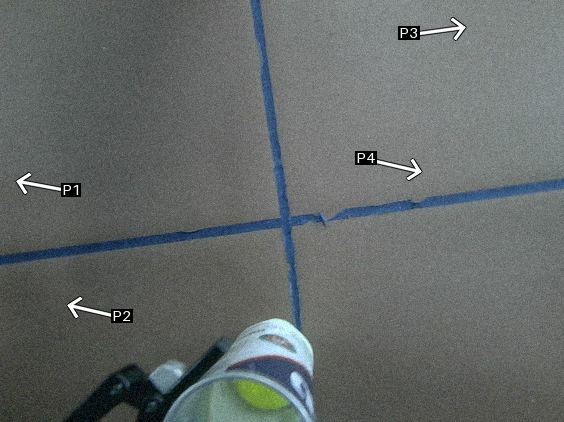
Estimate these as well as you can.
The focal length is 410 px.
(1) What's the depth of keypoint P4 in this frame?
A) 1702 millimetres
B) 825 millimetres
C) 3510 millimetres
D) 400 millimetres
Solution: D)
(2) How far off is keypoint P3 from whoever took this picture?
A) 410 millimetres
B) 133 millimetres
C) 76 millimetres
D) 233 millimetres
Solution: A)
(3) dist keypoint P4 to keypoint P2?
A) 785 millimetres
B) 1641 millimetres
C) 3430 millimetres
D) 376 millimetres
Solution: D)
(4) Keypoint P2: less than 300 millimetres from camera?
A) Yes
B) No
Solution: B)
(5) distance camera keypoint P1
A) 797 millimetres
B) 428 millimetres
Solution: B)
